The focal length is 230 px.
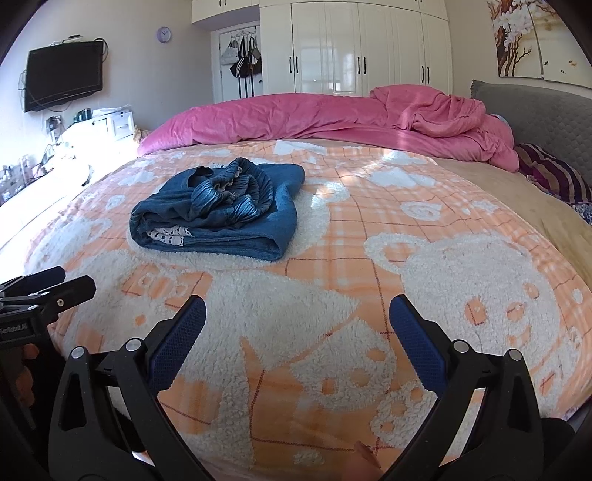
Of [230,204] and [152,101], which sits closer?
[230,204]

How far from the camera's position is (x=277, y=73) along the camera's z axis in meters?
2.216

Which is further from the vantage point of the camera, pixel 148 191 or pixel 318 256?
pixel 148 191

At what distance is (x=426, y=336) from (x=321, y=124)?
0.858 metres

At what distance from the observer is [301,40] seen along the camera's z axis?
1936 mm

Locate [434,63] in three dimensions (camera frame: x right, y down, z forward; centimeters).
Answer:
(166.8, -207.7, 174.4)

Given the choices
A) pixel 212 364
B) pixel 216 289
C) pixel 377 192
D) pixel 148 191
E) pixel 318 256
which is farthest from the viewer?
pixel 148 191

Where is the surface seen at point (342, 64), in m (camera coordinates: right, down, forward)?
(0.536, -1.986, 2.045)

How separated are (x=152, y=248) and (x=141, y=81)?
2.455 meters

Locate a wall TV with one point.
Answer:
(62, 74)

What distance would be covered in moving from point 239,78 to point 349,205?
3.474m

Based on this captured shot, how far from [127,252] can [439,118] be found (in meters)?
0.959

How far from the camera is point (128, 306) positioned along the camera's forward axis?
0.159 meters

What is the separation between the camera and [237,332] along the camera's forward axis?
144 millimetres

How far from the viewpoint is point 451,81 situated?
180.7 cm

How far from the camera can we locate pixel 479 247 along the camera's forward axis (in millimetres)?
201

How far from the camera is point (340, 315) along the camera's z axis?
15.0 cm

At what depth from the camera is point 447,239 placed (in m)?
0.221
